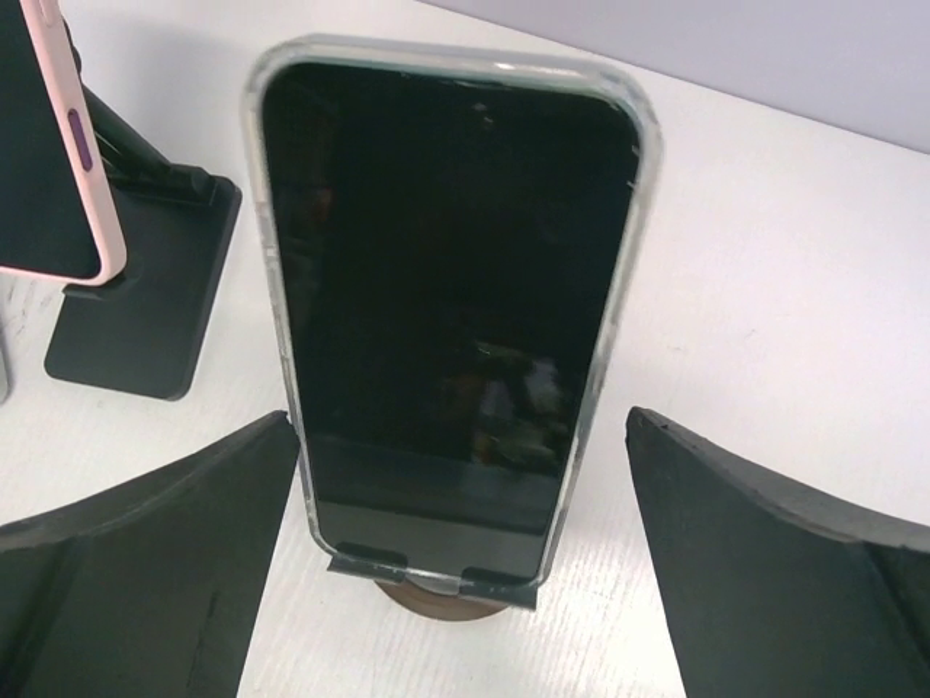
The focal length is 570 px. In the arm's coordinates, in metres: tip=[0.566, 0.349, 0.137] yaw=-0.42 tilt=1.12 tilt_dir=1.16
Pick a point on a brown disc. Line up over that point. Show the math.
Brown disc: at (438, 607)
Going straight down, the gripper lands at: (461, 423)
Offset right in the picture: about -0.016 m
Offset up in the picture: about -0.066 m
Picture right, in the arm's axes = (cos(yaw), sin(yaw)) = (cos(-0.42), sin(-0.42)) = (0.913, -0.408)
Picture up, in the arm's axes = (-sin(yaw), cos(yaw)) = (0.408, 0.913)
Move = offset right * picture right + offset up * picture up = -0.016 * (0.913, -0.408) + (-0.066) * (0.408, 0.913) = (-0.042, -0.054) m
Target = tip + move = (0.566, 0.349) + (-0.042, -0.054) = (0.524, 0.295) m
Length of the move = sqrt((-0.042)^2 + (-0.054)^2) = 0.068 m
Lined up to begin with (within 0.02 m)? 0.068 >= 0.02, so no
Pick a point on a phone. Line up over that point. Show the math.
Phone: at (451, 226)
Going straight down, the gripper lands at: (461, 423)
Offset right in the picture: about 0.000 m
Offset up in the picture: about 0.029 m
Picture right, in the arm's axes = (cos(yaw), sin(yaw)) = (cos(-0.42), sin(-0.42)) = (0.913, -0.408)
Picture up, in the arm's axes = (-sin(yaw), cos(yaw)) = (0.408, 0.913)
Move = offset right * picture right + offset up * picture up = 0.000 * (0.913, -0.408) + 0.029 * (0.408, 0.913) = (0.012, 0.026) m
Target = tip + move = (0.566, 0.349) + (0.012, 0.026) = (0.578, 0.375) m
Length of the move = sqrt(0.012^2 + 0.026^2) = 0.029 m
Lined up to begin with (within 0.02 m)? 0.029 >= 0.02, so no
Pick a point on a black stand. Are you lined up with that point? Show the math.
Black stand: at (127, 335)
Going straight down, the gripper lands at: (461, 423)
Offset right in the picture: about -0.166 m
Offset up in the picture: about 0.055 m
Picture right, in the arm's axes = (cos(yaw), sin(yaw)) = (cos(-0.42), sin(-0.42)) = (0.913, -0.408)
Picture up, in the arm's axes = (-sin(yaw), cos(yaw)) = (0.408, 0.913)
Move = offset right * picture right + offset up * picture up = -0.166 * (0.913, -0.408) + 0.055 * (0.408, 0.913) = (-0.129, 0.118) m
Target = tip + move = (0.566, 0.349) + (-0.129, 0.118) = (0.437, 0.467) m
Length of the move = sqrt((-0.129)^2 + 0.118^2) = 0.175 m
Lined up (within 0.02 m)? 0.175 >= 0.02, so no
